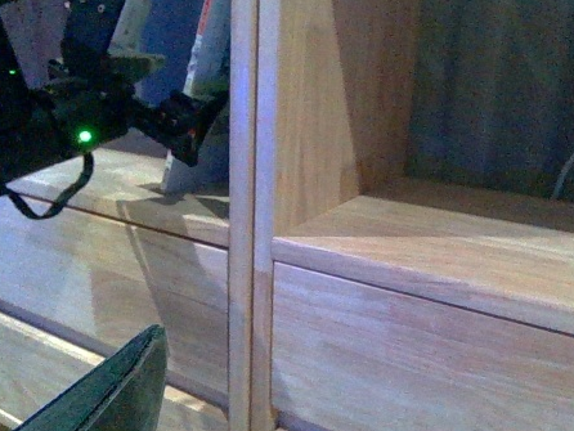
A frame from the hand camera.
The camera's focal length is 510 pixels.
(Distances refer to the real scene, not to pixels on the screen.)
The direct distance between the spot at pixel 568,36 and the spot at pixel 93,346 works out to 605 millimeters.
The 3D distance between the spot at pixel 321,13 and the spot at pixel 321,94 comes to 60 millimeters.
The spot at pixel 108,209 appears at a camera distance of 476 millimeters.
